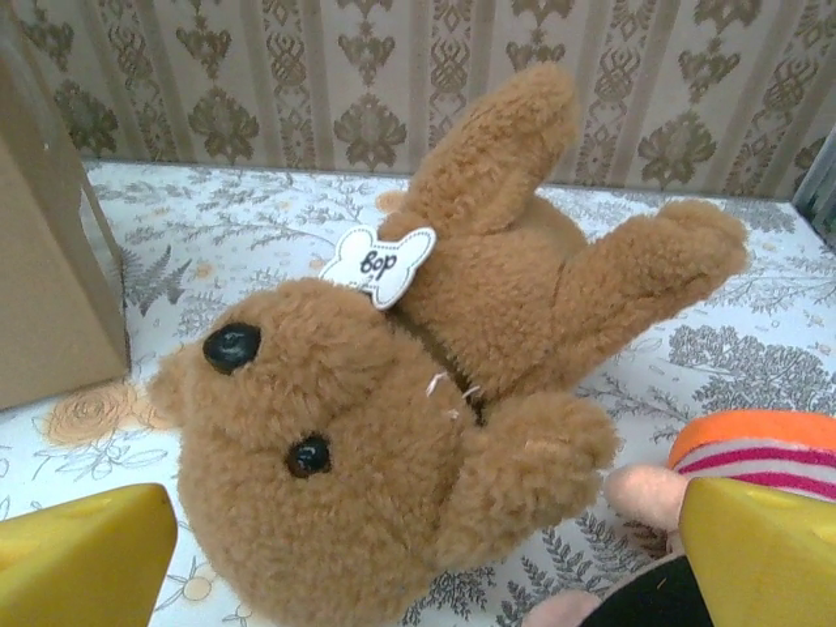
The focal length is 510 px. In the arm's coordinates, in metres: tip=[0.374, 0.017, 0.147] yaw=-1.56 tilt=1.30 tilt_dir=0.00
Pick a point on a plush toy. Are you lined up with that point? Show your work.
Plush toy: at (387, 427)
Where the gripper would land if lowered vertically: below the picture
Gap right in the picture ≈ -0.010 m
Gap up in the picture ≈ 0.050 m
Picture right, in the arm's axes = (cos(yaw), sin(yaw)) = (cos(-1.56), sin(-1.56)) = (0.011, -1.000)
Picture up, in the arm's axes = (-sin(yaw), cos(yaw)) = (1.000, 0.011)
Move = gap right · picture right + gap up · picture up = -0.010 · (0.011, -1.000) + 0.050 · (1.000, 0.011) = (0.050, 0.011) m
New position = tip + move = (0.374, 0.017) + (0.050, 0.011) = (0.424, 0.028) m
Length of the move = √(0.050² + 0.011²) = 0.051 m
Lined up (within 0.02 m)? 0.051 ≥ 0.02, so no
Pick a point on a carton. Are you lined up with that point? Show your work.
Carton: at (62, 312)
Where the gripper would land if lowered vertically: below the picture
Gap right in the picture ≈ -0.174 m
Gap up in the picture ≈ 0.142 m
Picture right, in the arm's axes = (cos(yaw), sin(yaw)) = (cos(-1.56), sin(-1.56)) = (0.011, -1.000)
Picture up, in the arm's axes = (-sin(yaw), cos(yaw)) = (1.000, 0.011)
Move = gap right · picture right + gap up · picture up = -0.174 · (0.011, -1.000) + 0.142 · (1.000, 0.011) = (0.140, 0.176) m
New position = tip + move = (0.374, 0.017) + (0.140, 0.176) = (0.514, 0.193) m
Length of the move = √(0.140² + 0.176²) = 0.225 m
Lined up (within 0.02 m)? 0.225 ≥ 0.02, so no
